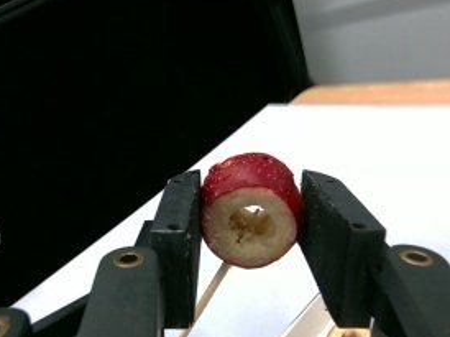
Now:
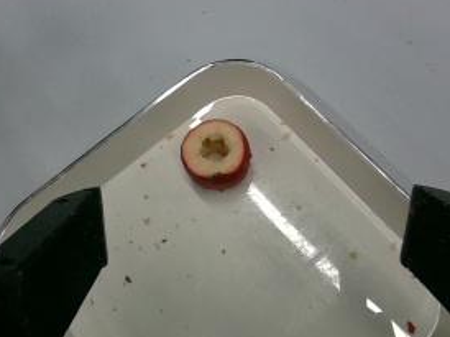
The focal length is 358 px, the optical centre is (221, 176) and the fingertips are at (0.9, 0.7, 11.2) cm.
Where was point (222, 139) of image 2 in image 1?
[353, 334]
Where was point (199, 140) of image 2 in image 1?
[337, 336]
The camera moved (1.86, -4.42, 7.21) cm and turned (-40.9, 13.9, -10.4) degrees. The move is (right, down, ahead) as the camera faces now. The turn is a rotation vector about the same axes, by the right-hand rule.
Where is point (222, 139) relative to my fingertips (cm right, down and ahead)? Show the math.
Same point in image 1: (353, 334)
Lens distortion: small
With the camera's turn undone = (353, 334) rotated by (40.9, -13.9, 10.4) degrees = (249, 77)
Shift in y = 77 - 139 = -62 px
Pixels from centre = 77 - 176 = -99 px
Depth = (focal length · move down - pixels from centre · move ahead) / shift = (358 · (-4.42) - (-99) · 7.21) / (-62) = (-1582.36 - (-713.79)) / (-62) = -868.57 / (-62) = 14.0 cm
Right of the camera = (x - centre x) · depth / focal length = (222 - 221) · 14.0 / 358 = 0.0 cm
Down from the camera = (y - centre y) · depth / focal length = (139 - 176) · 14.0 / 358 = -1.4 cm
From the fingertips = (right, down, depth) - fingertips = (0.0, -1.4, 14.0) - (0.9, 0.7, 11.2) = (-0.9, -2.1, 2.8) cm
Between the fingers? no
